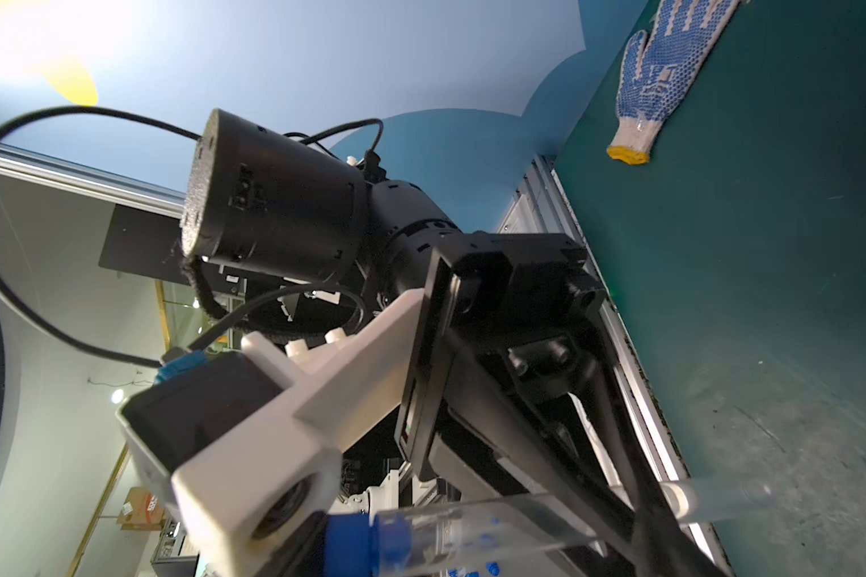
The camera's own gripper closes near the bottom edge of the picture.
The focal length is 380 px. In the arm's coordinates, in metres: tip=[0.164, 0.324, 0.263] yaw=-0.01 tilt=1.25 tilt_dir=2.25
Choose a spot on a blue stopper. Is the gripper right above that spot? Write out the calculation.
Blue stopper: pixel (356, 554)
Spot straight below the gripper: (512, 533)
Error right in the image ~ -0.012 m
Error up in the image ~ -0.004 m
Image right, in the arm's axes = (cos(yaw), sin(yaw)) = (cos(-0.01), sin(-0.01)) = (1.000, -0.010)
Image up, in the arm's axes = (-sin(yaw), cos(yaw)) = (0.010, 1.000)
Move = error right * image right + error up * image up = -0.012 * (1.000, -0.010) + (-0.004) * (0.010, 1.000) = (-0.012, -0.004) m
Target = tip + move = (0.164, 0.324) + (-0.012, -0.004) = (0.152, 0.320) m
Distance to move = sqrt((-0.012)**2 + (-0.004)**2) = 0.013 m
Lined up (within 0.02 m)? 0.013 < 0.02, so yes
